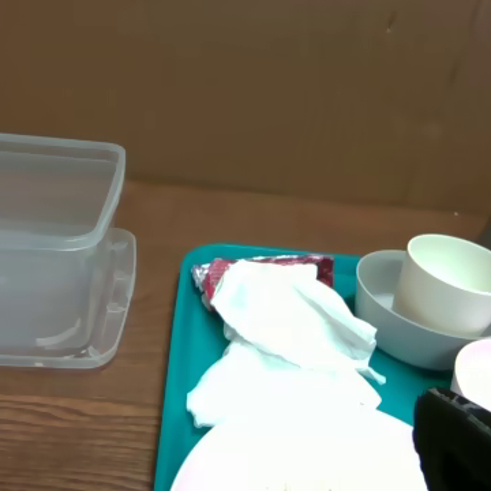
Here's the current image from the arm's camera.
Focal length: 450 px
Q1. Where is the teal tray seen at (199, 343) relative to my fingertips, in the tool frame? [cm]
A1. Using the gripper's own axes, the move from the fingertips to the teal tray seen at (199, 343) is 0.5 cm to the left, 14.7 cm down and 20.7 cm forward.

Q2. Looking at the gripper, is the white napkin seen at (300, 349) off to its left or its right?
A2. It's right for the white napkin seen at (300, 349).

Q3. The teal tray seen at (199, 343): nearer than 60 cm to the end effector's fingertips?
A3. Yes

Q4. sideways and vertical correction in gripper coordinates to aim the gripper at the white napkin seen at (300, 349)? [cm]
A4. You'd move 6.8 cm to the right and 13.4 cm down.

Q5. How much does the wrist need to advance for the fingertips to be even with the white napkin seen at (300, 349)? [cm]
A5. The white napkin seen at (300, 349): 18.3 cm.

